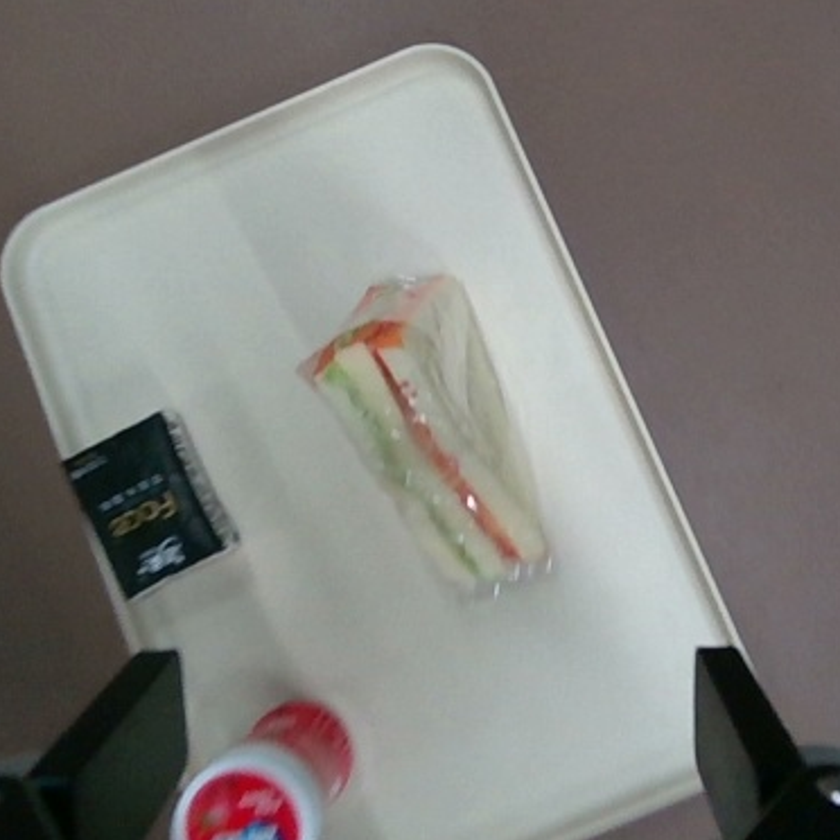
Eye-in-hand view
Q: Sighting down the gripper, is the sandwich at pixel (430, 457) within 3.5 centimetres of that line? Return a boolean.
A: true
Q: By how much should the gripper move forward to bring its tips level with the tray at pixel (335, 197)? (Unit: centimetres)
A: 29.7 centimetres
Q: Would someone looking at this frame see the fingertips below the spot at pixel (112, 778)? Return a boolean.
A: false
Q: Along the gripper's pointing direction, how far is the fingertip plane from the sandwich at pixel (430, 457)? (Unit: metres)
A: 0.197 metres
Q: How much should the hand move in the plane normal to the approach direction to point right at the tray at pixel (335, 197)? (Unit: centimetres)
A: left by 7.6 centimetres / up by 9.7 centimetres
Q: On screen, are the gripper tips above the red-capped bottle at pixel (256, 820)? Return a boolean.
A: true
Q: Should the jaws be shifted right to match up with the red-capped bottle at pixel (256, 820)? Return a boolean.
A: false
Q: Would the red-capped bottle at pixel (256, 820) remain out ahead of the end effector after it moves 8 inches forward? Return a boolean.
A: false
